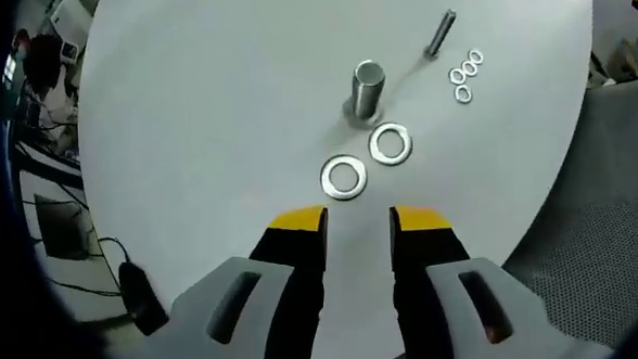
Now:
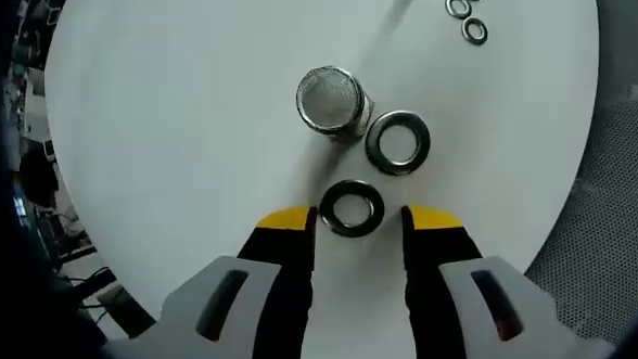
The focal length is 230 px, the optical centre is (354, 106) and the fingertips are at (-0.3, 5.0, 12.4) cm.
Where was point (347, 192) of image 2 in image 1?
[343, 163]
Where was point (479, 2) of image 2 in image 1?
[473, 78]
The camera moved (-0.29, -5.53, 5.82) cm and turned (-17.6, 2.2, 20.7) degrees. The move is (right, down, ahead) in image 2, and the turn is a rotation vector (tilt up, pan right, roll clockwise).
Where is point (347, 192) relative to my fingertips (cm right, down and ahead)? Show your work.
Same point in image 1: (343, 163)
Lens distortion: small
With the camera's turn undone = (343, 163) rotated by (17.6, -2.2, -20.7) degrees = (343, 94)
Shift in y = 94 - 192 = -98 px
Pixels from centre = 94 - 106 = -12 px
Depth = (focal length * move down - pixels from centre * move ahead) / shift = (230 * (-5.53) - (-12) * 5.82) / (-98) = (-1271.9 - (-69.84)) / (-98) = -1202.06 / (-98) = 12.3 cm
Right of the camera: about -0.4 cm
Down from the camera: about 4.8 cm
From the fingertips = (right, down, depth) - fingertips = (-0.4, 4.8, 12.3) - (-0.3, 5.0, 12.4) = (-0.1, -0.2, -0.1) cm
Is that point where the fingertips would close? yes
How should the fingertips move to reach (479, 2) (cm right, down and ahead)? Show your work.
Same point in image 1: (473, 78)
Lens distortion: too large to triangulate
Estimated depth: about 13.0 cm
Right of the camera: about 8.5 cm
Down from the camera: about -7.2 cm
From the fingertips = (right, down, depth) - fingertips = (8.5, -7.2, 13.0) - (-0.3, 5.0, 12.4) = (8.8, -12.2, 0.6) cm
Is that point where the fingertips would close? no
